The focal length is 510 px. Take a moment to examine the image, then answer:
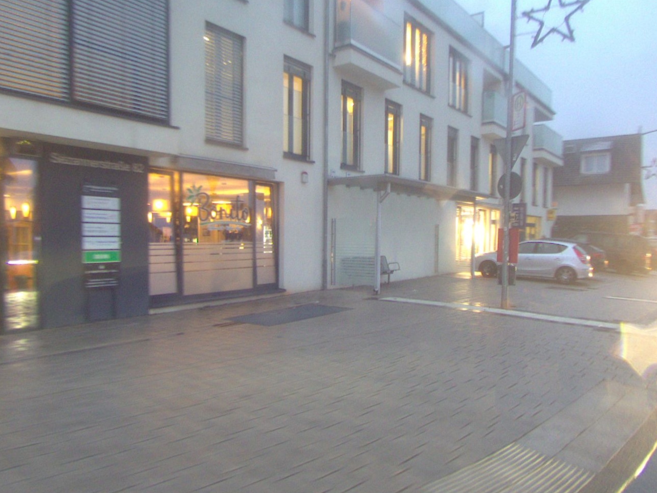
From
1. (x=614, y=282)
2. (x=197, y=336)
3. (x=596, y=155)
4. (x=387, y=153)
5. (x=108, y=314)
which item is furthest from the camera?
(x=596, y=155)

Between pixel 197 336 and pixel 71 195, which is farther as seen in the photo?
pixel 71 195

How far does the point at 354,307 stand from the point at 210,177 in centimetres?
460

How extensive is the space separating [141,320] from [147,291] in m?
0.64

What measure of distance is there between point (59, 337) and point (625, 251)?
26.4 meters

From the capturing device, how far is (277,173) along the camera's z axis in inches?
488

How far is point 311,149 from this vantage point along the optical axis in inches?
532

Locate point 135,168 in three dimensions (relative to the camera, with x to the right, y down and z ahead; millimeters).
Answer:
(-3569, -1384, 9181)

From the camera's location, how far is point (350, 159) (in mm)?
15331

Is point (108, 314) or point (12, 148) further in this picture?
point (108, 314)

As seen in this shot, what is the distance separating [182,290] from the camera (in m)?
10.2

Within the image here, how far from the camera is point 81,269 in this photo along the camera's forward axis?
835cm

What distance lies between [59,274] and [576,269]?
1650 centimetres

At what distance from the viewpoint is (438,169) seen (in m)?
19.8

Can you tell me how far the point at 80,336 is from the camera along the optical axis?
7412mm

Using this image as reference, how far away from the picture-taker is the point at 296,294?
500 inches

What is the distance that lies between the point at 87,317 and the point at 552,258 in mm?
15797

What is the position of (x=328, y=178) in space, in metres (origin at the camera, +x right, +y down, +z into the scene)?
(-0.01, -1.76, 13.84)

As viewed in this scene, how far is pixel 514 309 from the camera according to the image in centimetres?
1075

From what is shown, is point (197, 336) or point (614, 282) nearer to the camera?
point (197, 336)

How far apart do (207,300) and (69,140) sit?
163 inches

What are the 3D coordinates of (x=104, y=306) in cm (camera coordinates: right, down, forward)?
(-395, 103, 871)

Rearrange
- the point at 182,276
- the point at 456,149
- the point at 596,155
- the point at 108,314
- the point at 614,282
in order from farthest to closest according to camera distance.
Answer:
the point at 596,155 → the point at 456,149 → the point at 614,282 → the point at 182,276 → the point at 108,314
